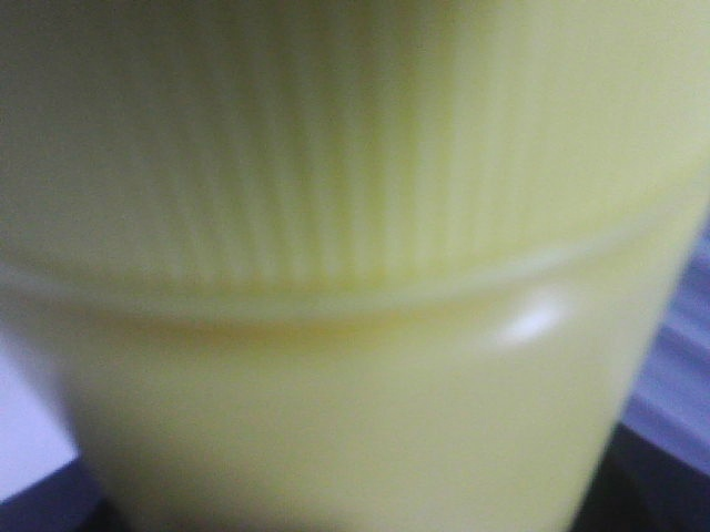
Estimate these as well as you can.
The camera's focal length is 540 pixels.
Input: Would the spot at x=39, y=93 be more than 8 centimetres from the camera in this shot?
Output: yes
Input: Would the spot at x=594, y=364 be more than 10 centimetres from the camera in this shot?
Output: yes
Input: Would the spot at x=267, y=75 be more than 20 centimetres from the camera in this shot?
Output: no
Input: Would the spot at x=409, y=351 be more than 20 centimetres from the camera in this shot?
Output: no
Input: Would the spot at x=602, y=502 be more than 3 centimetres from the camera in this shot?
Output: yes
